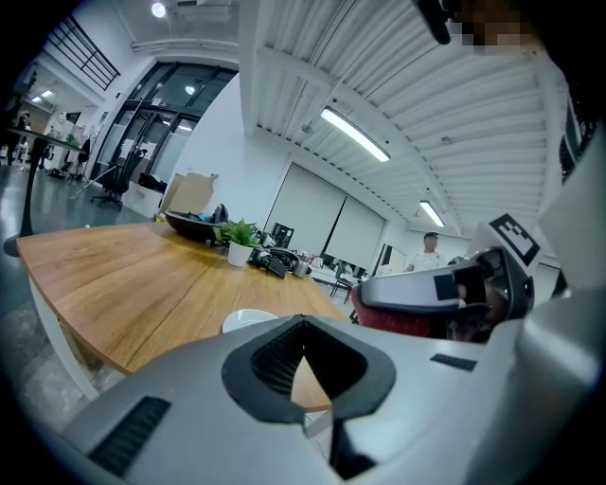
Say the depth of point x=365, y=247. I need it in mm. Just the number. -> 4136
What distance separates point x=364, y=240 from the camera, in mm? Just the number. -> 4060
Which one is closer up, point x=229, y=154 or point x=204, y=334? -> point x=204, y=334
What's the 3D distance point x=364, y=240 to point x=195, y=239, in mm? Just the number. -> 4167
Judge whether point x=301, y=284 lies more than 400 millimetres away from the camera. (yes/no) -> Yes.
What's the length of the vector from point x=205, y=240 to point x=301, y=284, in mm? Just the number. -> 554
